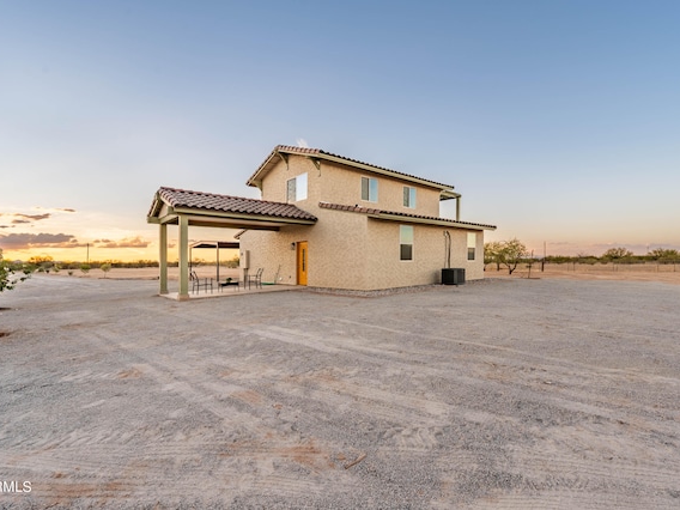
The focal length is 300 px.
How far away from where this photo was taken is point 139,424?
2.97 meters

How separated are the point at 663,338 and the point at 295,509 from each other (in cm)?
834

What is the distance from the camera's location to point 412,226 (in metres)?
15.6

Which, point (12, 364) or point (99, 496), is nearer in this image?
point (99, 496)

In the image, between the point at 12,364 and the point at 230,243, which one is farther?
the point at 230,243

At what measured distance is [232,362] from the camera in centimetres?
489

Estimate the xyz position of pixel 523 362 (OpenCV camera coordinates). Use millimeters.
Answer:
(2939, 1722, 4985)

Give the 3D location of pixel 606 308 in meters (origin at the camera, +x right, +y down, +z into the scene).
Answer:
(8.66, 1.73, 10.22)

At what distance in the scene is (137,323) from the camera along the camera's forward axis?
7741 mm

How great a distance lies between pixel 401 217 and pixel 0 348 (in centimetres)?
1328

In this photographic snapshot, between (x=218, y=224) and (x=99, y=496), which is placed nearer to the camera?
(x=99, y=496)

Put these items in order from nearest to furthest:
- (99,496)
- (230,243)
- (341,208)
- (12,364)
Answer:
(99,496) → (12,364) → (341,208) → (230,243)

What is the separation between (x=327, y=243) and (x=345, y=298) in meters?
3.54

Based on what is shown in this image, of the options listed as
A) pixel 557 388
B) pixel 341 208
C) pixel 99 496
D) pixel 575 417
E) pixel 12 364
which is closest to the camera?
pixel 99 496

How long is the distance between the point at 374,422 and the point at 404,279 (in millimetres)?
12477

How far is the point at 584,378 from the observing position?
14.2 feet

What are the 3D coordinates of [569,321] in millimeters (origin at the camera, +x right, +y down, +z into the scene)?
(5967, 1735, 8152)

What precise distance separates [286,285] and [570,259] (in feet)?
170

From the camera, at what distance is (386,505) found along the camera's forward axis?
1.98m

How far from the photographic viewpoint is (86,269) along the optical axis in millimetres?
29502

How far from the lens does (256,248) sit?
1810cm

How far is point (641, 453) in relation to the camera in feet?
8.66

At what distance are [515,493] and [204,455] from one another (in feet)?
7.79
